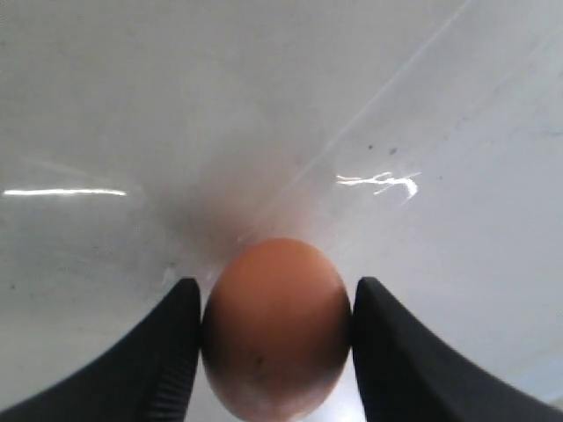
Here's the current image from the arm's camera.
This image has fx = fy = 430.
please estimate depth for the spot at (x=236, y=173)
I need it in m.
About 0.109 m

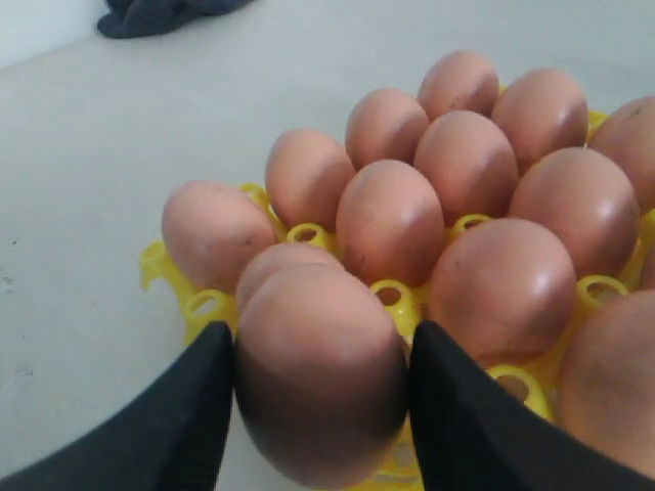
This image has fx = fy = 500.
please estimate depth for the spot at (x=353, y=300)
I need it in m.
About 0.111 m

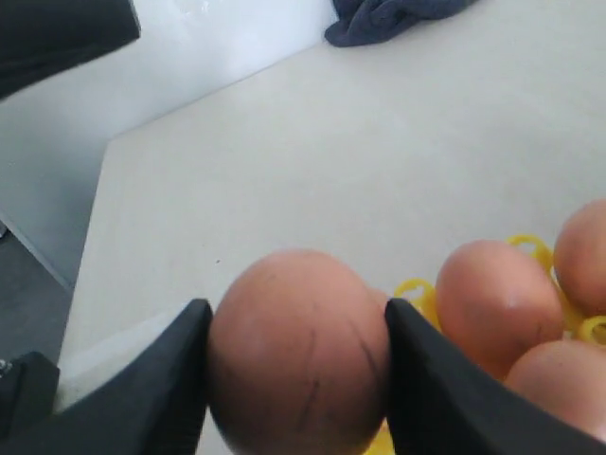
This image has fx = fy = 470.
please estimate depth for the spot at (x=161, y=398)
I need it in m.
About 0.077 m

